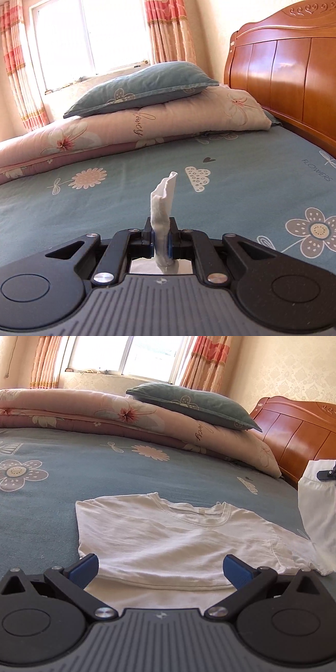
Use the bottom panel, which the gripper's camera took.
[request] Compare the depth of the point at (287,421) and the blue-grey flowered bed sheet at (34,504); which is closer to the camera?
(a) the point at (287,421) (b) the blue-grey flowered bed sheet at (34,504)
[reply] b
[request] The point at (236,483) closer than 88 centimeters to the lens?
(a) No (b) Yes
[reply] b
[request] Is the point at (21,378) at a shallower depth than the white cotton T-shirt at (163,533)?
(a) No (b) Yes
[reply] a
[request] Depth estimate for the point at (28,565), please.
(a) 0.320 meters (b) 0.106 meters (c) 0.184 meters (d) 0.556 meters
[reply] c
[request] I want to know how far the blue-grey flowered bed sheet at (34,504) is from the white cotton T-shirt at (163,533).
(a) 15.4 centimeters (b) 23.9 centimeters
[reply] b
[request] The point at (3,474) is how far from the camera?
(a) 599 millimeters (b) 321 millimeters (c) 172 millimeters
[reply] b
